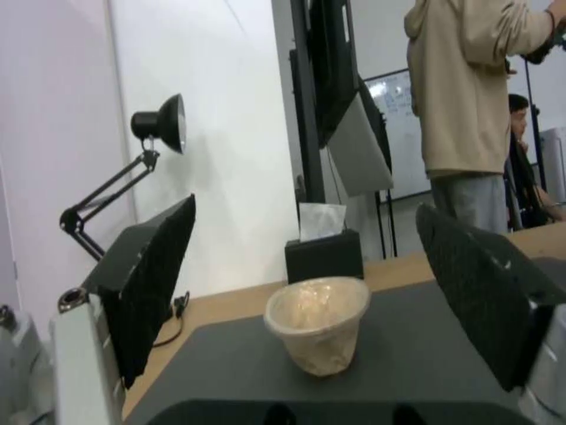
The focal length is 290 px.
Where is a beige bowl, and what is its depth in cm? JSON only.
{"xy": [315, 314], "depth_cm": 47.9}
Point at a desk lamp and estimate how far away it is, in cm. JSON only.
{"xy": [164, 124], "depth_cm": 75.6}
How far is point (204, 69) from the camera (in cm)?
92.8
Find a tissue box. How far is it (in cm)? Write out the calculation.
Position in the image: (335, 255)
Edge pixels: (285, 259), (361, 253)
Size in the image = sqrt((361 - 285)**2 + (259 - 253)**2) = 76 px
Physical size ~ 19.7 cm
Distance from the camera = focal length * physical size / size in the image = 290 * 19.7 / 76 = 75.2 cm
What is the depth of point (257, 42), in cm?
91.8
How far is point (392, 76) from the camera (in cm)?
278.0
